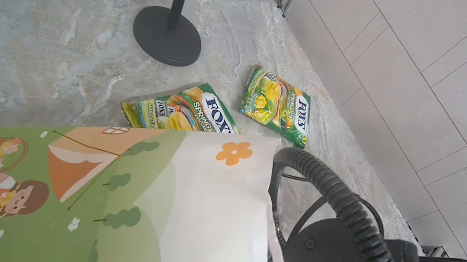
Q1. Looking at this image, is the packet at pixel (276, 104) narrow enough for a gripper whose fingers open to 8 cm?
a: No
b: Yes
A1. a

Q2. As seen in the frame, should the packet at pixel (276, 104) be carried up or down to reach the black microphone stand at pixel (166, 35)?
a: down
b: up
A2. b

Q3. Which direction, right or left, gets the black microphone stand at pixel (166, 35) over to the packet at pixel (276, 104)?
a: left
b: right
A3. b

